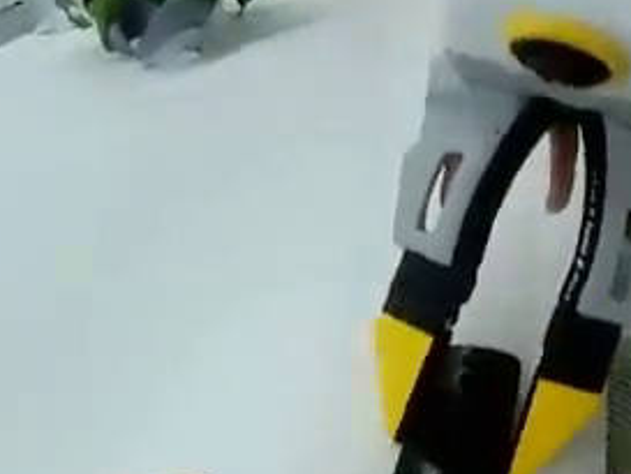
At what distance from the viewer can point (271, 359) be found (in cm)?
20.4

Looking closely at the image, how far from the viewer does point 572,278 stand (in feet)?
0.434

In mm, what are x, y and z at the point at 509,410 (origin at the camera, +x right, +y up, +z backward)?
(70, -65, -162)

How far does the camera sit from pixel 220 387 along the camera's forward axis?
0.193m

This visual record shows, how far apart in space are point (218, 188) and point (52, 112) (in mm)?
295

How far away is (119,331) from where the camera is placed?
219mm

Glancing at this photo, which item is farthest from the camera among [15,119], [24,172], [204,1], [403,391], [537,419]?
[204,1]

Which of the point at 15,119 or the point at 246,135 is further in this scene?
the point at 15,119

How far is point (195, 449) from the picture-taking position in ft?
0.557

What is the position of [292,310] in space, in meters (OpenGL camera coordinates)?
(-0.011, -0.034, -0.226)

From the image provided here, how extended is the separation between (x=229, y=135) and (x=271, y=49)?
261 mm

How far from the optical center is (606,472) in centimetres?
14.6

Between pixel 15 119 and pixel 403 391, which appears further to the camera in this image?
pixel 15 119

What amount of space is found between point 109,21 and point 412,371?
627mm

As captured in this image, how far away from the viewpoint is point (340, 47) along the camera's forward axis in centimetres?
58.7

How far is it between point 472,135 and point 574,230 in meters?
0.169

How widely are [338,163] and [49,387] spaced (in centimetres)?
23.3

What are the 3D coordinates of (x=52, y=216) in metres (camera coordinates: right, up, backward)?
(-0.185, 0.015, -0.303)

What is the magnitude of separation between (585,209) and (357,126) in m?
0.272

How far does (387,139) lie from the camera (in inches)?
14.32

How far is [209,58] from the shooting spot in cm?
57.0

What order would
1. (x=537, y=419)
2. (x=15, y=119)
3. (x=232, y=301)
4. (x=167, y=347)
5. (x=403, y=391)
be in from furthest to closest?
(x=15, y=119) → (x=232, y=301) → (x=167, y=347) → (x=403, y=391) → (x=537, y=419)

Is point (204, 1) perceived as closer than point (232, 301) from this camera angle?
No
